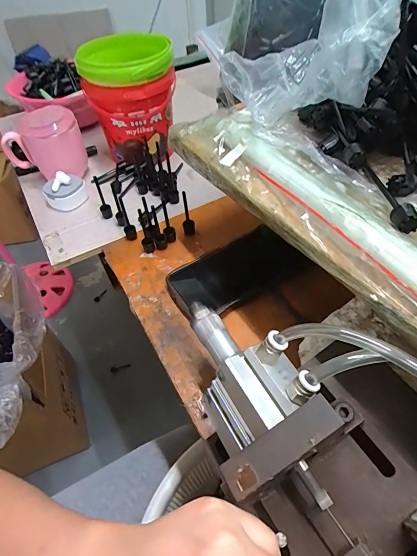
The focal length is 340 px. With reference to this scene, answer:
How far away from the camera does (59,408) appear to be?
0.799 meters

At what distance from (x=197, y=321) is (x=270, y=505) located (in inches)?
5.34

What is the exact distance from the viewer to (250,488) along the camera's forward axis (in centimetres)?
17.9

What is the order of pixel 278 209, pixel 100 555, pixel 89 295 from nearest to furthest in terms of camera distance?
1. pixel 100 555
2. pixel 278 209
3. pixel 89 295

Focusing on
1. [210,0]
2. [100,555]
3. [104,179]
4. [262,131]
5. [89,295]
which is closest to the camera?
[100,555]

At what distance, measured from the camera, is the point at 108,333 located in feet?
3.919

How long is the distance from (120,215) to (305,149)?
27.0 cm

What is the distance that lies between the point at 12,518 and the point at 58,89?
0.629 metres

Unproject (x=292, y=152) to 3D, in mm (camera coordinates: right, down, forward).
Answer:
(72, -106, 290)

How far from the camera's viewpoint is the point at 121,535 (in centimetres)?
17.5

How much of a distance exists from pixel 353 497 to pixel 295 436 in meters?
0.079

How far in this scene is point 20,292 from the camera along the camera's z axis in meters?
0.792

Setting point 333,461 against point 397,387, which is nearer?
point 333,461

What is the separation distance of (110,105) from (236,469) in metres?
0.465

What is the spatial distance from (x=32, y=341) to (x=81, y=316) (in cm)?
57.6

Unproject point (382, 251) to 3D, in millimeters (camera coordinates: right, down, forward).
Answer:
(104, -16, 204)

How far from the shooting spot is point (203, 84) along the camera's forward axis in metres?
0.796

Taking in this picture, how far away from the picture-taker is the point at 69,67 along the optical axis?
589 millimetres

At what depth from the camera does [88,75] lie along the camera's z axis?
462mm

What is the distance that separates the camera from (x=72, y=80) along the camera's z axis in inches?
23.70

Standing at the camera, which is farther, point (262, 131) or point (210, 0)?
point (210, 0)

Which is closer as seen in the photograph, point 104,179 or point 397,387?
point 397,387

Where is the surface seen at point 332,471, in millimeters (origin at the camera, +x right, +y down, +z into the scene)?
(83, 129, 229)
